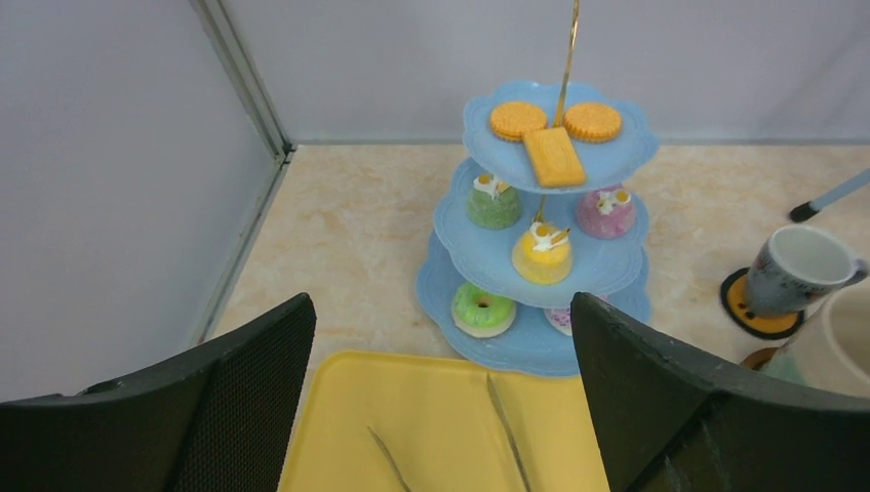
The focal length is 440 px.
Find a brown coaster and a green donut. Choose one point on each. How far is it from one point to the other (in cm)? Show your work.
Brown coaster: at (768, 328), depth ≈ 45.7 cm
Green donut: at (484, 312), depth ≈ 46.3 cm
Offset in the image plane ≈ 29.7 cm
Depth offset = 46.3 - 45.7 = 0.6 cm
Straight-line distance = √(offset in the image plane² + depth offset²) = √(29.7² + 0.6²) = 29.7 cm
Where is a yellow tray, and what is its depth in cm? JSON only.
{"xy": [418, 397], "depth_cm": 44.8}
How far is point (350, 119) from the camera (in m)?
0.708
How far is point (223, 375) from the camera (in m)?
0.086
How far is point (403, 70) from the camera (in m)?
0.634
